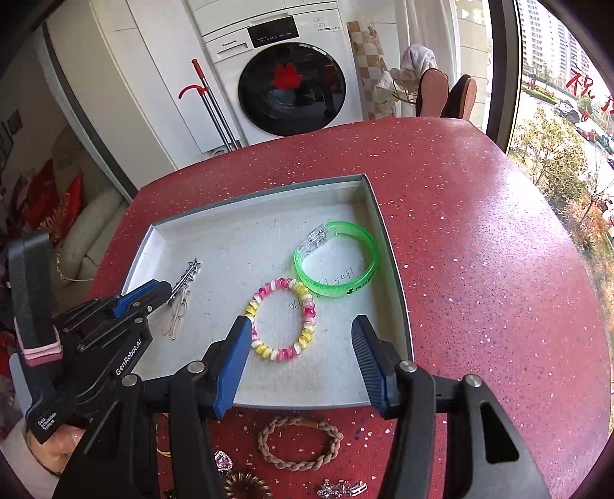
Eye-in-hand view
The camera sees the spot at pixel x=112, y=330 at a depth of 12.2 cm.
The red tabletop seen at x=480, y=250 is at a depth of 18.5 cm.
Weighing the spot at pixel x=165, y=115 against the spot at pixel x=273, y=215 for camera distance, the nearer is the spot at pixel x=273, y=215.
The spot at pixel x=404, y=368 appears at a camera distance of 7.4 cm.
